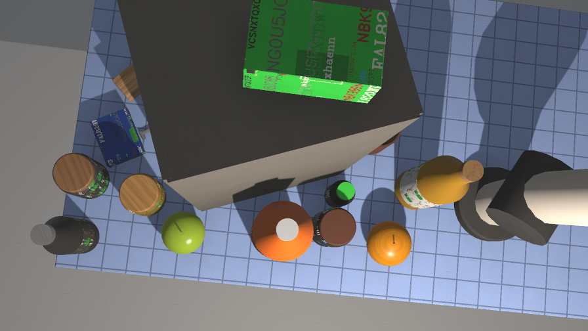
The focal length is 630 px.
| distance camera to pixel (291, 94) | 0.625 meters. |
| shallower of pixel (130, 272) and pixel (50, 190) | Pixel (130, 272). |
| Distance (pixel (50, 190), the bottle at pixel (436, 182)) | 1.432 meters. |
| closest between pixel (71, 134) and the jar at pixel (333, 227) | The jar at pixel (333, 227). |
| the bottle at pixel (436, 182) depth estimate | 0.959 meters. |
| d(the jar at pixel (333, 227), pixel (71, 134)) | 1.288 meters. |
